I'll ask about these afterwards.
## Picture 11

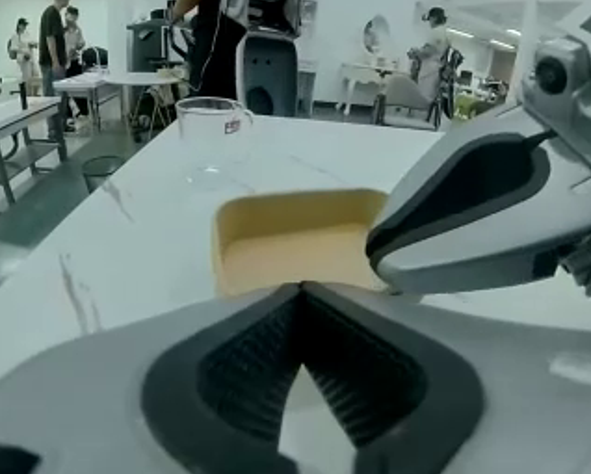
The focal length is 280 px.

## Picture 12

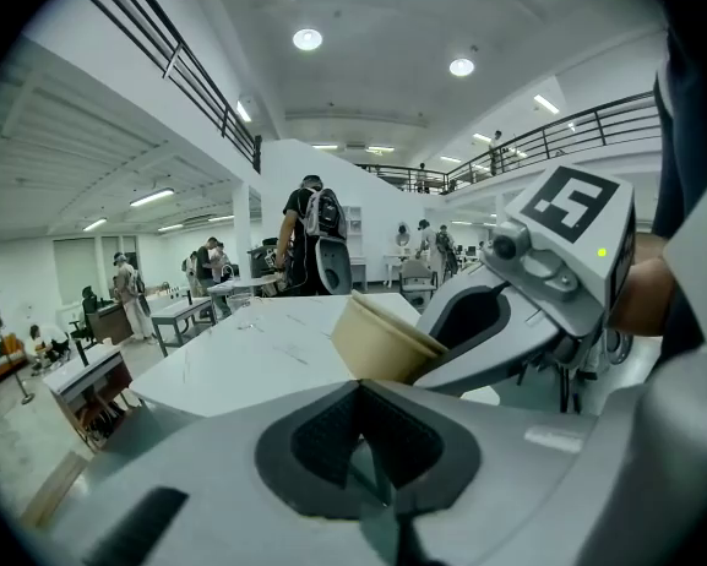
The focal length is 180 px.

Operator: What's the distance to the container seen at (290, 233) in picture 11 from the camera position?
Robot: About 0.26 meters from the camera.
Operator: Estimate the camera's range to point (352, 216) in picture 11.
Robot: It's 0.27 meters away.
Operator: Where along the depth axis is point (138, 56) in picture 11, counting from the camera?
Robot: Depth: 2.09 meters.
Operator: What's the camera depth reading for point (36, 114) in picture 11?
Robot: Roughly 1.34 meters from the viewpoint.
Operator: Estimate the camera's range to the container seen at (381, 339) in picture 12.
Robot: About 0.12 meters.
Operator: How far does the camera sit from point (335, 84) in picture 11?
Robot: Its depth is about 3.84 meters.
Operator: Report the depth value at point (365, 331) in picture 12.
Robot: It's 0.13 meters away.
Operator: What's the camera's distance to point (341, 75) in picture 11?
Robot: Depth: 3.78 meters.
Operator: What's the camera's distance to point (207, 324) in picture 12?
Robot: Roughly 2.24 meters.
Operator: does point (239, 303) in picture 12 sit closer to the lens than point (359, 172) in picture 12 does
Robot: Yes.
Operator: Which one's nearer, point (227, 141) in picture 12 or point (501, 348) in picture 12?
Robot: I'd say point (501, 348) in picture 12.
